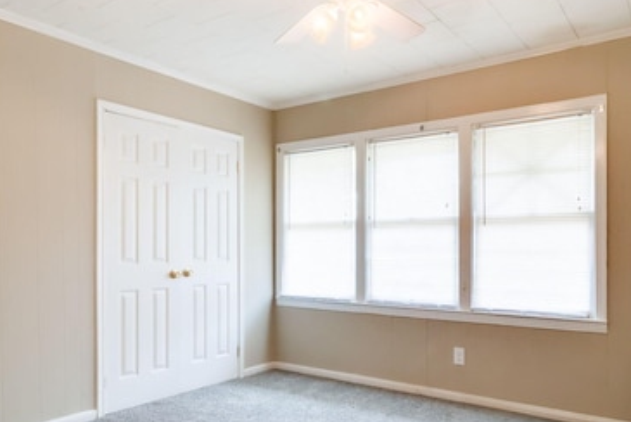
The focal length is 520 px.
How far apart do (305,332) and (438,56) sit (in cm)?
259

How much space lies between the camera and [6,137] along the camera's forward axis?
124 inches

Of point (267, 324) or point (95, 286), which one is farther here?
point (267, 324)

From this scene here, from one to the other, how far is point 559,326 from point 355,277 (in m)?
1.66

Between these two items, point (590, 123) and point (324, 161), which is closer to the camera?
point (590, 123)

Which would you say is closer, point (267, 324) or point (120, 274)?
point (120, 274)

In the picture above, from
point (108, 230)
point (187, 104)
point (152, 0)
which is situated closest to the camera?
point (152, 0)

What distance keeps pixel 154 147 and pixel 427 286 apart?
7.71 feet

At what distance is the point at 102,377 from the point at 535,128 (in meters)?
3.45

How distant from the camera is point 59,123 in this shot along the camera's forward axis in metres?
3.43

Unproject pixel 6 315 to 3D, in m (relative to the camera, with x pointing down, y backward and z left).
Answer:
(0.63, -3.07, 1.83)

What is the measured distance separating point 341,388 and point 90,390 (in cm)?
190

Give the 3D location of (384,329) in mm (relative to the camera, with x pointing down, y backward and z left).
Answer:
(990, -4217, -575)

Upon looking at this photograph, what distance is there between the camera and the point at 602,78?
3389 millimetres

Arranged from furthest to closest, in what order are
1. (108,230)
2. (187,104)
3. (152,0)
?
(187,104) → (108,230) → (152,0)

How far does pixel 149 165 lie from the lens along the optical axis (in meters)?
3.95

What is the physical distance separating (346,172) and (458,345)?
173 centimetres

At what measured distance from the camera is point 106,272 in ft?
11.8

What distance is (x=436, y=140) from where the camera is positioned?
4.05 metres

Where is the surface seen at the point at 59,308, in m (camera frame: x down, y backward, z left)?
(0.64, -3.33, 1.65)

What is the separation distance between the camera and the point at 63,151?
11.3 feet

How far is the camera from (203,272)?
4.29 m

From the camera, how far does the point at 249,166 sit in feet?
15.7
